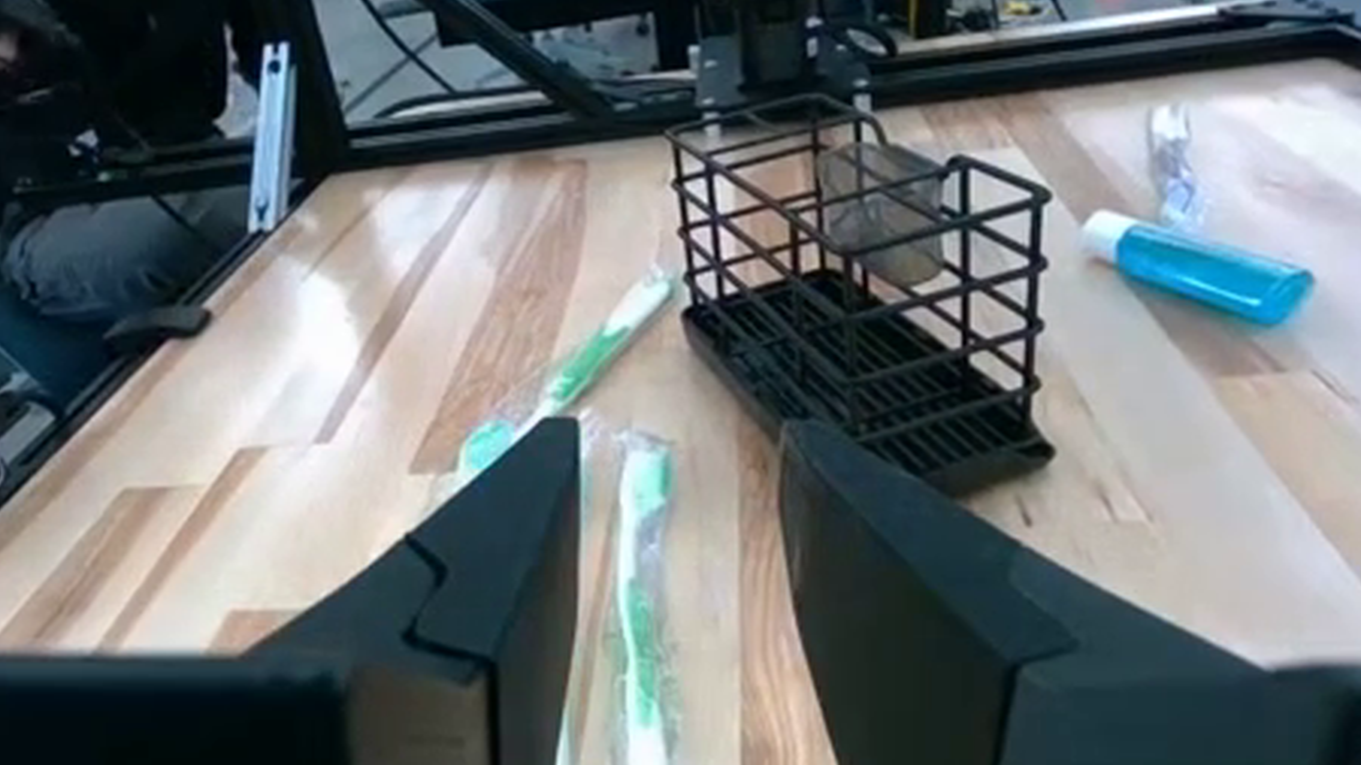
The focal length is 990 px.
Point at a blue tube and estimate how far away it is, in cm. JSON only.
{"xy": [1202, 270], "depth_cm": 40.9}
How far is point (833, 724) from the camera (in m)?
0.09
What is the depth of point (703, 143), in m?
0.71
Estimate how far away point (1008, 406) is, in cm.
35.8
